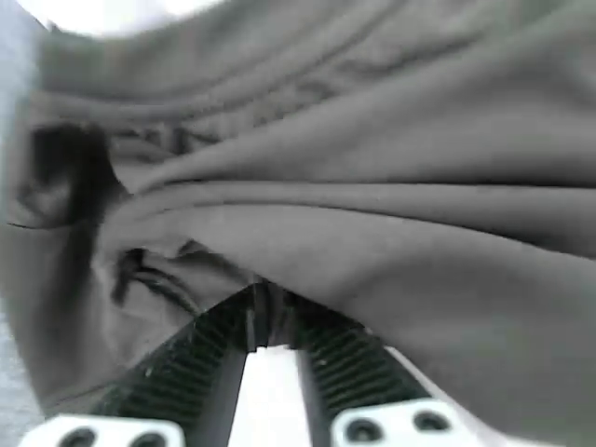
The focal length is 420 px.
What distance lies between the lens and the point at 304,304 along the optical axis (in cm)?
11.7

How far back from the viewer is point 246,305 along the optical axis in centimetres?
11.6

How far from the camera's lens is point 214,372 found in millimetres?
90

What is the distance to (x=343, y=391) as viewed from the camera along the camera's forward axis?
3.31 inches

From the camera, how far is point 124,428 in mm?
71

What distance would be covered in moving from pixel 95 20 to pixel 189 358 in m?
0.126

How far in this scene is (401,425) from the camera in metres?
0.072

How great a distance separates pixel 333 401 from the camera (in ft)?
0.263

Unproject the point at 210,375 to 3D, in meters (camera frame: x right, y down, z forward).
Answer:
(-0.016, 0.033, 0.089)

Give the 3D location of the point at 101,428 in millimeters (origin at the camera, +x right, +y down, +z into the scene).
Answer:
(-31, 35, 71)

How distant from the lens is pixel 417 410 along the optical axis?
75 millimetres

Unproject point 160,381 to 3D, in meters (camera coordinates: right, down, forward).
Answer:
(-0.026, 0.033, 0.087)

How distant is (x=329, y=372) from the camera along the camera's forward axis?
0.089 metres
